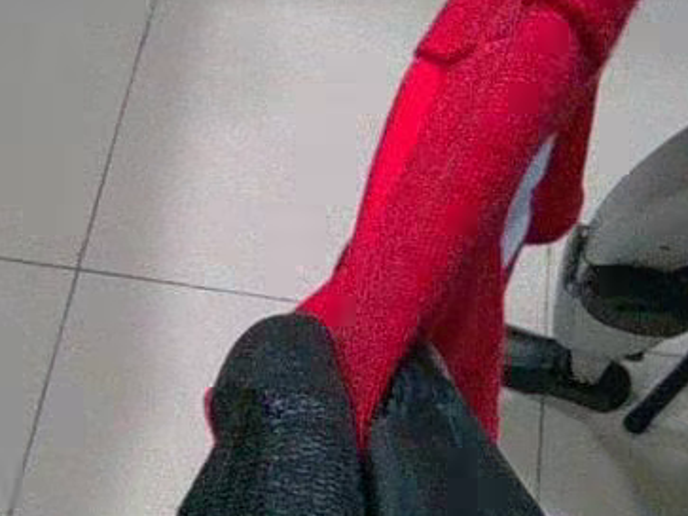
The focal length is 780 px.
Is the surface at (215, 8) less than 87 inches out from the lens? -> Yes
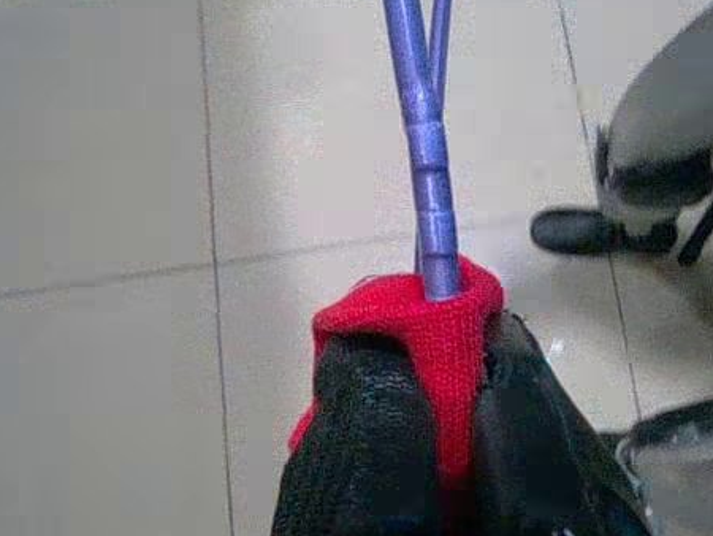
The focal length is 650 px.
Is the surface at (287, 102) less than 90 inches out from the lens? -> Yes
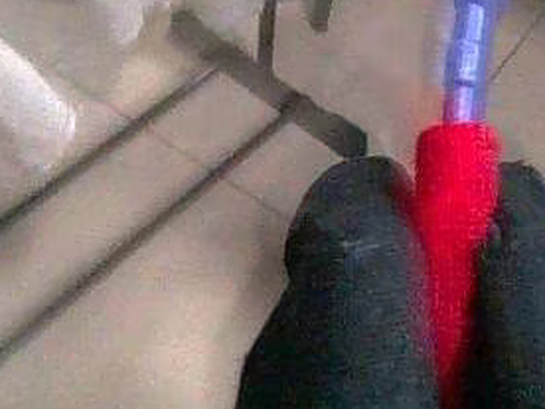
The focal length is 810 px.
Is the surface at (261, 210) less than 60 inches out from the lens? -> Yes
